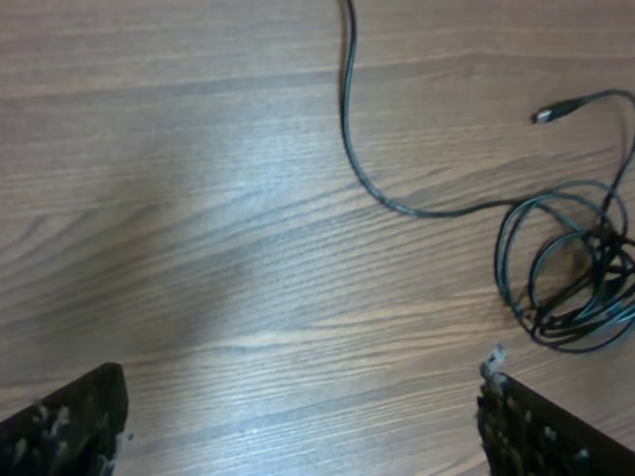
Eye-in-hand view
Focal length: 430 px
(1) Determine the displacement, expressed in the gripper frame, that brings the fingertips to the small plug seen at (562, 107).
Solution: I'd say 9.8 inches to the right, 0.2 inches up and 14.3 inches forward.
